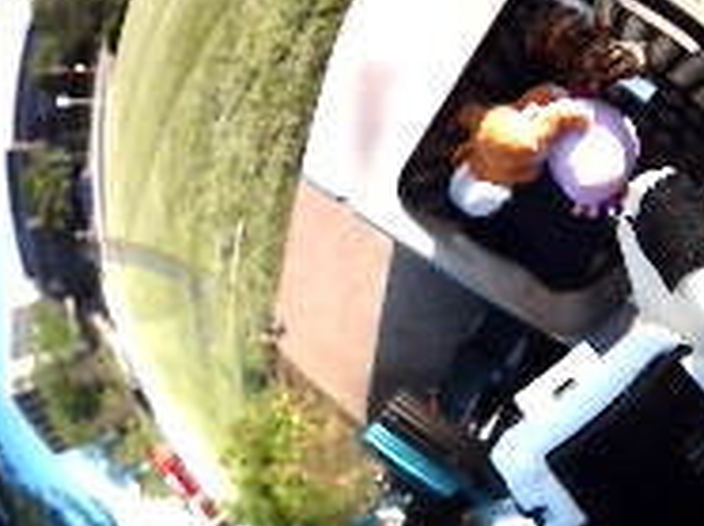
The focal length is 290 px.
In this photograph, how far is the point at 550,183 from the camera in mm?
322

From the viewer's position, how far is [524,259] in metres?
0.366

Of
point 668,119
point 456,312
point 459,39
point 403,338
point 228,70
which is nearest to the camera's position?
point 668,119

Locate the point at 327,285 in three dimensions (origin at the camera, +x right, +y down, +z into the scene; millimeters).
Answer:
(-131, 121, 1568)

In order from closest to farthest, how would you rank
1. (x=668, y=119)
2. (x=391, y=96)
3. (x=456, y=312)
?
(x=668, y=119)
(x=391, y=96)
(x=456, y=312)

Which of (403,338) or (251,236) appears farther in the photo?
(251,236)

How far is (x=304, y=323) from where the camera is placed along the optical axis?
5.987 ft

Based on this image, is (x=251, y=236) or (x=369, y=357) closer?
(x=369, y=357)

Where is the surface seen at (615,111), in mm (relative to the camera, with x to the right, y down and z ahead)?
(277, -155, 195)

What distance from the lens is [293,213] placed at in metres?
1.589

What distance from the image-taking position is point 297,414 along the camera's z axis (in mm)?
2026

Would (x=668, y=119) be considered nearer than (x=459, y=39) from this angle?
Yes

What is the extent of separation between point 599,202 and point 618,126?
0.089 meters

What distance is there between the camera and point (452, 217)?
0.374 m

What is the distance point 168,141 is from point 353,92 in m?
3.307

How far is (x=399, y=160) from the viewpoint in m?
0.476

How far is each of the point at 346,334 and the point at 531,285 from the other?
1346mm

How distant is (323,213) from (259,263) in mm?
738

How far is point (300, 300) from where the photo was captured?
1.774m

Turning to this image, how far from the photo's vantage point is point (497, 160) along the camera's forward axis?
10.59 inches

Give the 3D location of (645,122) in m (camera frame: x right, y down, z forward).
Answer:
(0.361, -0.163, 0.208)

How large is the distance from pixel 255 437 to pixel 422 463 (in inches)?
72.46

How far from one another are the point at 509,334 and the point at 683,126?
0.573 metres
